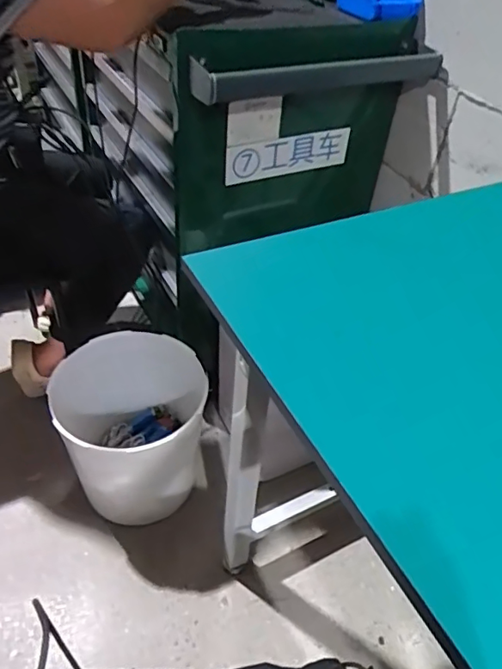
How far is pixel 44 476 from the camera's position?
1.22 meters

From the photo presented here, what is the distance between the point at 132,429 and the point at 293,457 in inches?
14.60

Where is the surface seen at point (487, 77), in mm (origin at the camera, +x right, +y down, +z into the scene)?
(384, -416, 869)

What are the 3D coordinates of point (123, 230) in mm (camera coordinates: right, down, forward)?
(-279, -228, 1171)

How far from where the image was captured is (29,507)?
115.6 centimetres

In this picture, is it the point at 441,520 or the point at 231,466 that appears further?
the point at 231,466

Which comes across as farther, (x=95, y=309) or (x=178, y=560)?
(x=95, y=309)

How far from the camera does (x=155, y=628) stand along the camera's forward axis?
1.01 metres

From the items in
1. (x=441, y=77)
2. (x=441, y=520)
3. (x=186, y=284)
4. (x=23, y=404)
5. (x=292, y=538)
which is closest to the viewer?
(x=441, y=520)

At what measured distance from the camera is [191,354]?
1.10 m

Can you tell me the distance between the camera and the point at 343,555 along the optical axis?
3.697 feet

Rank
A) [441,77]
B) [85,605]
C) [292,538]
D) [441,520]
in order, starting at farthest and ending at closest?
[292,538] → [85,605] → [441,77] → [441,520]

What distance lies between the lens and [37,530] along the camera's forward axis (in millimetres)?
1130

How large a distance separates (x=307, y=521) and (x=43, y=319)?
0.94 metres

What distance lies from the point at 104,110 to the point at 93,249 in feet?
1.13

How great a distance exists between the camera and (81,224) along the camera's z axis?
1.15 metres

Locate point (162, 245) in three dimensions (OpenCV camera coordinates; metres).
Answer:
(-0.203, -0.205, 1.234)

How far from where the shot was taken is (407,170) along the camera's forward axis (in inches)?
42.97

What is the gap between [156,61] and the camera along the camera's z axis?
0.80 metres

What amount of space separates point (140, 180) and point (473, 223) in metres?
0.76

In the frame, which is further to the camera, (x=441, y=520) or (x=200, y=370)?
(x=200, y=370)

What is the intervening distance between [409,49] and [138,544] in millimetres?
1086

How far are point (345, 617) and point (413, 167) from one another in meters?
0.90
